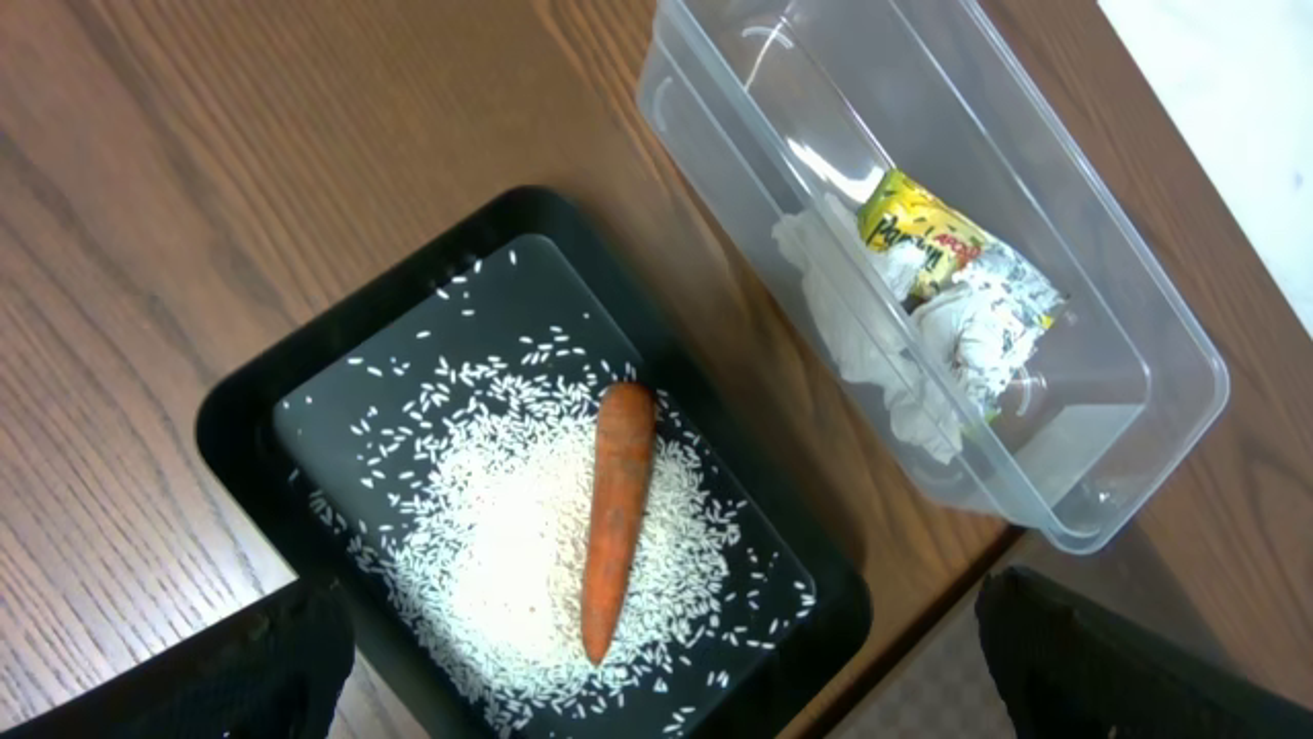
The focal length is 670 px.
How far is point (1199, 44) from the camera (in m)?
0.42
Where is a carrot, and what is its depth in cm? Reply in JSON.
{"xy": [626, 417], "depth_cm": 31.3}
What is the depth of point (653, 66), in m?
0.31
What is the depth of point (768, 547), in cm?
34.9
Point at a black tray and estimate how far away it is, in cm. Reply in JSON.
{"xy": [249, 423], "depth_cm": 29.6}
